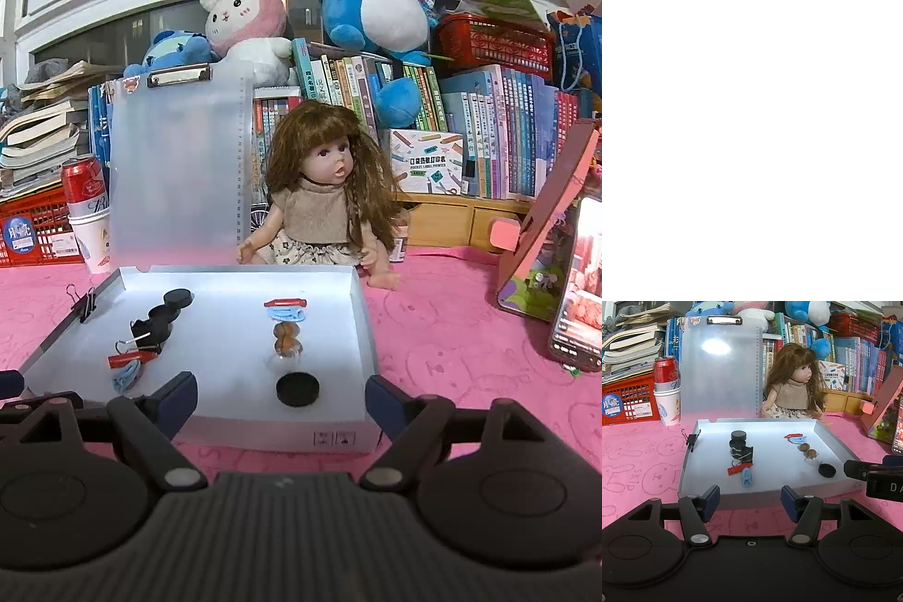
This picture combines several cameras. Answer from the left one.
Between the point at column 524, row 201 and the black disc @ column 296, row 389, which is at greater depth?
the point at column 524, row 201
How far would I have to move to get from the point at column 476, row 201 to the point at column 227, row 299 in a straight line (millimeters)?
395 millimeters
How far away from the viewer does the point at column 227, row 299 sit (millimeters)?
383 millimeters
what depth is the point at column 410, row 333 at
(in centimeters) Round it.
33 centimeters
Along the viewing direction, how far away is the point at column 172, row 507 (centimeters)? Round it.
5 centimeters
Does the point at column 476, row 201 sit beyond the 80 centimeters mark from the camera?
nope
